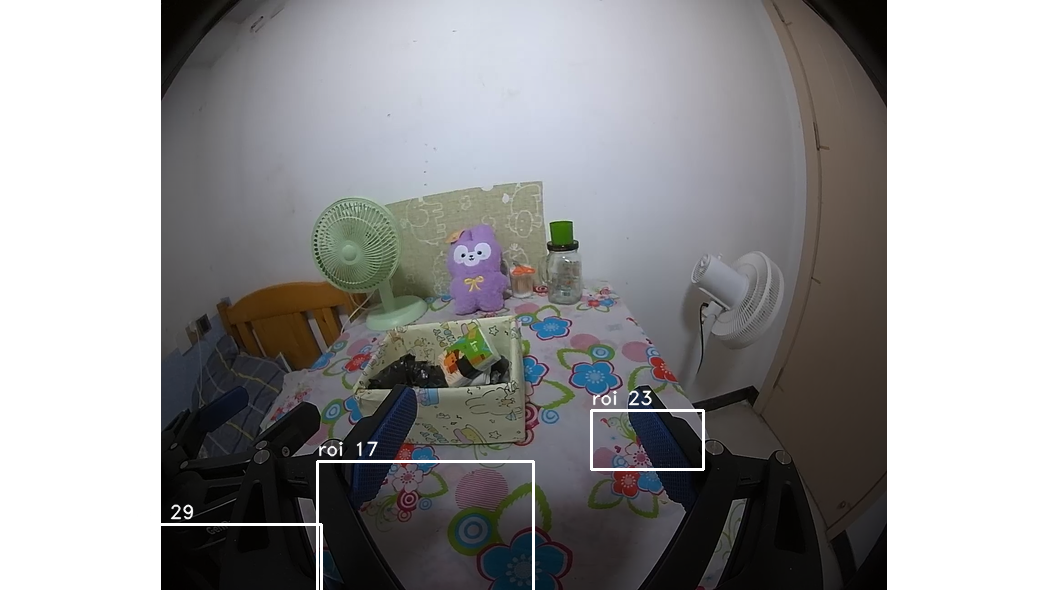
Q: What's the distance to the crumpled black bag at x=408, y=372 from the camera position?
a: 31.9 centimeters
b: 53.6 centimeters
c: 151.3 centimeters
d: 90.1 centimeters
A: a
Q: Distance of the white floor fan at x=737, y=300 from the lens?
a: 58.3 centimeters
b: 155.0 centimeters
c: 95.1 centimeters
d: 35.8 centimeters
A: a
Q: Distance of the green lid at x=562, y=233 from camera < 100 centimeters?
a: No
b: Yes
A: b
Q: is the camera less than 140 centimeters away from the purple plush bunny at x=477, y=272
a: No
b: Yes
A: b
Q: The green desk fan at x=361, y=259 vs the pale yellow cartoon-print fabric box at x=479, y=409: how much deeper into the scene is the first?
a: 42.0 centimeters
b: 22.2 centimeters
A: b
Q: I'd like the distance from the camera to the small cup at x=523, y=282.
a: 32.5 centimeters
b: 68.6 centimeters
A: b
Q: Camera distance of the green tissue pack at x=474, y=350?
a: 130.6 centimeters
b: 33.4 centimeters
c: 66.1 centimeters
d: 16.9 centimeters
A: b
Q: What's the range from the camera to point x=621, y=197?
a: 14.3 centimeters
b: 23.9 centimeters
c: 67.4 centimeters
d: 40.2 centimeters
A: c
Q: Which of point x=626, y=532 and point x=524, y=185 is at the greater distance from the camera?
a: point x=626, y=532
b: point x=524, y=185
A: b
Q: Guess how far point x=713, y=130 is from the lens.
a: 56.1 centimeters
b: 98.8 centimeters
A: a
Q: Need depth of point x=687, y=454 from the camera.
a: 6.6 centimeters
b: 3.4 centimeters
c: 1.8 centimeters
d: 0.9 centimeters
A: a
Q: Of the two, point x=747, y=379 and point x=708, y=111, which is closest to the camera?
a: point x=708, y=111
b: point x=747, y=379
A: a
